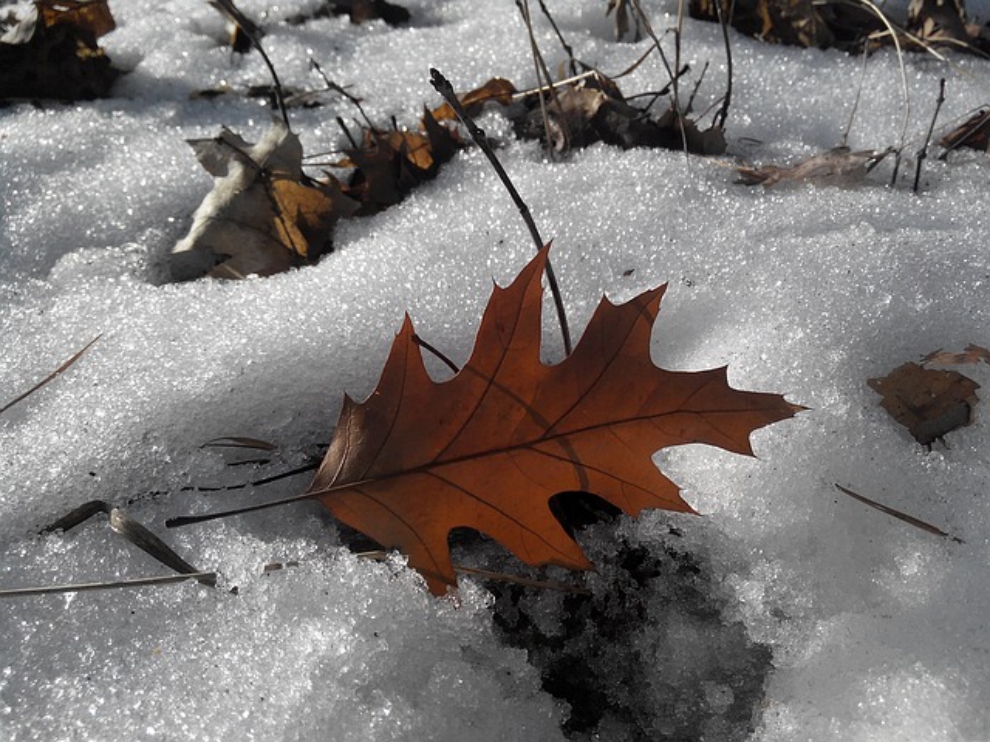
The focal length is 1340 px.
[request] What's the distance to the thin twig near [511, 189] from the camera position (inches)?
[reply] approximately 14.4 in
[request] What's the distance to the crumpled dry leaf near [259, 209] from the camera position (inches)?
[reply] approximately 19.8 in
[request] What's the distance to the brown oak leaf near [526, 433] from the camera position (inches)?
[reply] approximately 14.0 in
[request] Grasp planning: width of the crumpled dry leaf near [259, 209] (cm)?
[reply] approximately 6.8 cm
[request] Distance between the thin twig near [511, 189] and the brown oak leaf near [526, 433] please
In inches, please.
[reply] approximately 2.6 in
